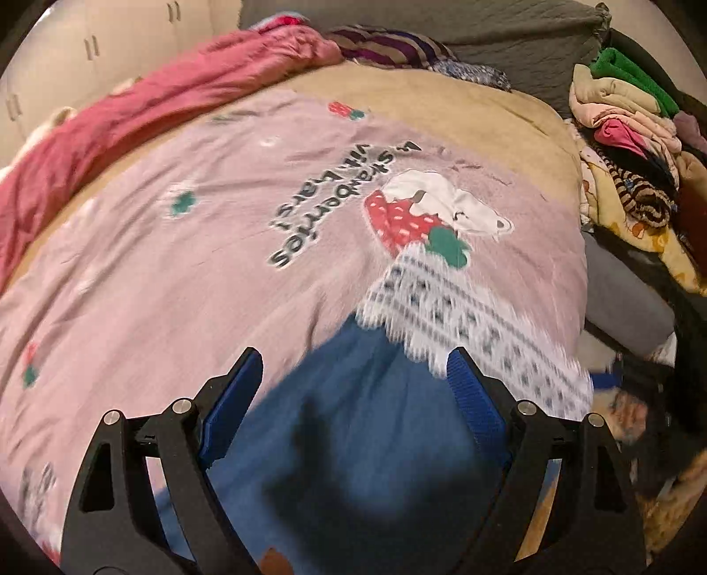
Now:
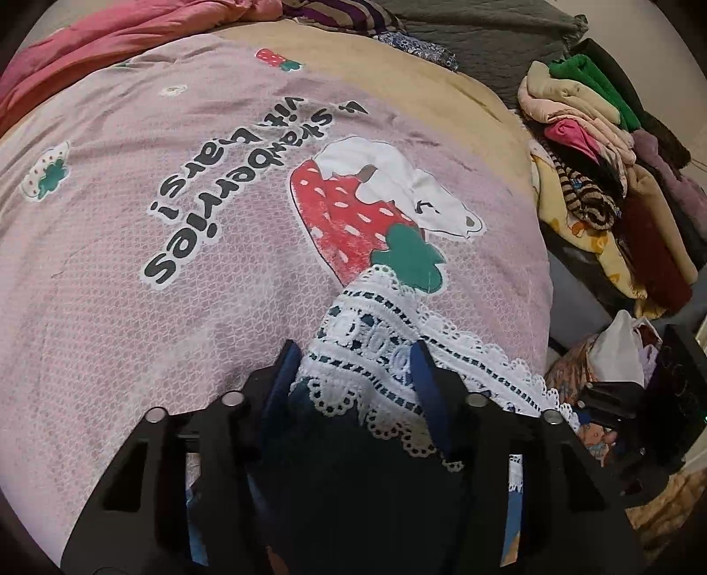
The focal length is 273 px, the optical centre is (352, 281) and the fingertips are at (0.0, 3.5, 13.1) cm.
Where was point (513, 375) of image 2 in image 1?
[517, 324]
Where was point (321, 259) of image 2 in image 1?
[383, 249]
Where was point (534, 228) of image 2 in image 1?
[567, 226]
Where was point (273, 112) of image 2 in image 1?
[349, 156]
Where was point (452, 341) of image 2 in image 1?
[471, 291]
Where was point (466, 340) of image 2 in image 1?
[481, 292]
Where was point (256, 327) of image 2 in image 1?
[342, 287]
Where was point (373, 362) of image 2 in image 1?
[404, 297]
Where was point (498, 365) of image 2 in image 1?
[506, 316]
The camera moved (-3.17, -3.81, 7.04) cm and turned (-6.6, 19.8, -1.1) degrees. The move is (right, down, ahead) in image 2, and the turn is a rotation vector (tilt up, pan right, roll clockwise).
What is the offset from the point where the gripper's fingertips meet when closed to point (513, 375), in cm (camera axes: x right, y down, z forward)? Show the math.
Match in image 1: (517, 324)
Lens distortion: large, but it has little effect on this depth
Corrected for the turn = (517, 324) rotated by (6.6, -19.8, 1.1) degrees = (405, 290)
Shift in x = 405 - 513 = -108 px
Pixels from centre = 405 - 352 = 53 px
Depth = (focal length * move right - pixels from centre * move ahead) / shift = (273 * (-3.17) - 53 * 7.04) / (-108) = (-865.41 - 373.12) / (-108) = -1238.53 / (-108) = 11.5 cm
Right of the camera ~ 8.2 cm
Down from the camera ~ 4.7 cm
Offset = (right, down, depth) - fingertips = (8.2, 4.7, 11.5) - (0.0, 3.5, 13.1) = (8.2, 1.2, -1.6) cm
Is that point where the fingertips would close? no
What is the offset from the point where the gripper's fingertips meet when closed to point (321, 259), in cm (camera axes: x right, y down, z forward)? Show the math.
Match in image 1: (383, 249)
Lens distortion: small
Corrected for the turn = (383, 249) rotated by (6.6, -19.8, 1.1) degrees = (288, 215)
Shift in y = 215 - 259 = -44 px
Pixels from centre = 215 - 281 = -66 px
Depth = (focal length * move down - pixels from centre * move ahead) / shift = (273 * (-3.81) - (-66) * 7.04) / (-44) = (-1040.13 - (-464.64)) / (-44) = -575.49 / (-44) = 13.1 cm
Right of the camera = (x - centre x) * depth / focal length = (321 - 352) * 13.1 / 273 = -1.5 cm
Down from the camera = (y - centre y) * depth / focal length = (259 - 281) * 13.1 / 273 = -1.1 cm
Offset = (right, down, depth) - fingertips = (-1.5, -1.1, 13.1) - (0.0, 3.5, 13.1) = (-1.5, -4.6, 0.0) cm
Is that point where the fingertips would close? no
